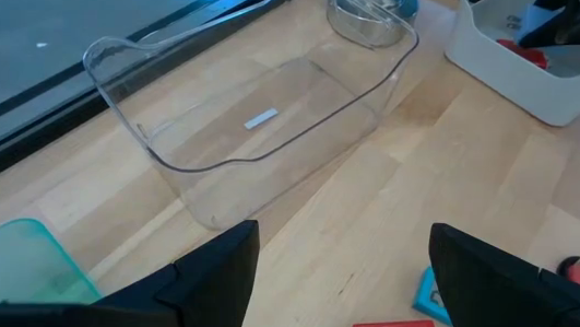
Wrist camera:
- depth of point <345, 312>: 10.8 inches
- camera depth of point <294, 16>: 20.4 inches
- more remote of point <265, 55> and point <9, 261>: point <265, 55>
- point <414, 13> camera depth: 18.8 inches
